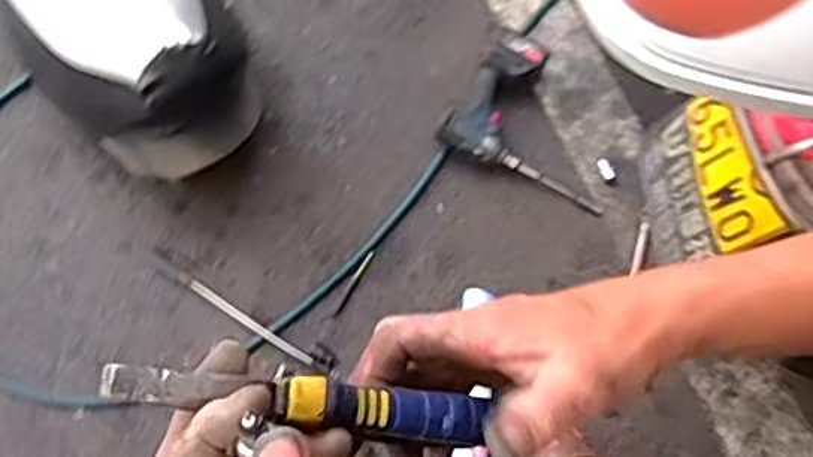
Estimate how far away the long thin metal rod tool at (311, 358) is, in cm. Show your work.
Opposite edges: (156, 254), (337, 366)
True span across the view ≈ 35.3 cm
Apparent span = √((337 - 156)² + (366 - 254)²) = 213 px
Focal length ≈ 840 px
Depth = focal length · true span / apparent span = 840 · 35.3 / 213 = 139.2 cm
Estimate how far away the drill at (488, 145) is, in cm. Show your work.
Opposite edges: (435, 133), (603, 211)
True span across the view ≈ 32.8 cm
Apparent span = √((603 - 435)² + (211 - 133)²) = 185 px
Depth = focal length · true span / apparent span = 840 · 32.8 / 185 = 148.9 cm
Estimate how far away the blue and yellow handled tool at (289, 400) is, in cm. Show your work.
Opposite edges: (101, 374), (484, 426)
True span across the view ≈ 14.6 cm
Apparent span = √((484 - 101)² + (426 - 374)²) = 387 px
Depth = focal length · true span / apparent span = 840 · 14.6 / 387 = 31.7 cm
